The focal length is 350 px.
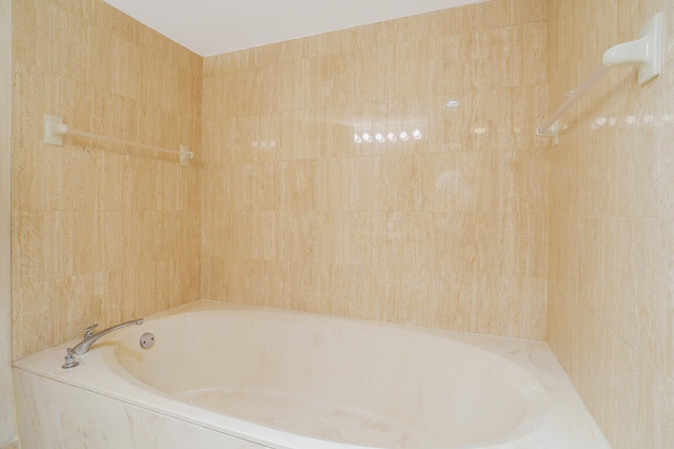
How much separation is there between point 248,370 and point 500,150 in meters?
1.79

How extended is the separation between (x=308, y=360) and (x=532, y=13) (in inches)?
80.6

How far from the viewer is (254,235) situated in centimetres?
225

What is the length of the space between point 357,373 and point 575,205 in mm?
1248

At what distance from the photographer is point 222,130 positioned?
2.34 metres

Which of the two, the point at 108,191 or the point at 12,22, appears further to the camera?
the point at 108,191

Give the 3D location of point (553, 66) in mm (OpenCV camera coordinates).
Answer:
(938, -683, 1534)

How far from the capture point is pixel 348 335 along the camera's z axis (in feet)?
6.10

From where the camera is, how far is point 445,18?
1.78 metres

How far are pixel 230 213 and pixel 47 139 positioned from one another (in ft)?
3.31

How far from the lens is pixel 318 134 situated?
2.05m

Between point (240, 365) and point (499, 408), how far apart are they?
54.1 inches

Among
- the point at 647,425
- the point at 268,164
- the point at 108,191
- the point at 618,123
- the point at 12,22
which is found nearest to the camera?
the point at 647,425

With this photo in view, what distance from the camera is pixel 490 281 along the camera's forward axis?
174 cm

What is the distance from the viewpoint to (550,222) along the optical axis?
5.28 feet

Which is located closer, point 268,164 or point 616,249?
point 616,249

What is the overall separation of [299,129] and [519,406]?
172cm

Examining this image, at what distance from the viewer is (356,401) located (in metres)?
1.80

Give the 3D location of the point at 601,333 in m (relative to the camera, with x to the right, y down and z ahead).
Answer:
(0.73, 0.30, 0.97)

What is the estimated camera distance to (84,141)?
1692 millimetres

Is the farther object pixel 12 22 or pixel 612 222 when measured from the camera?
pixel 12 22

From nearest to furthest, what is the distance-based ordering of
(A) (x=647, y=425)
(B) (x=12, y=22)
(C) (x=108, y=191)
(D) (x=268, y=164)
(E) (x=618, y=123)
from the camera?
(A) (x=647, y=425), (E) (x=618, y=123), (B) (x=12, y=22), (C) (x=108, y=191), (D) (x=268, y=164)

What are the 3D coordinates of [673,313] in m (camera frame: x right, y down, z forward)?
(0.61, 0.16, 0.64)
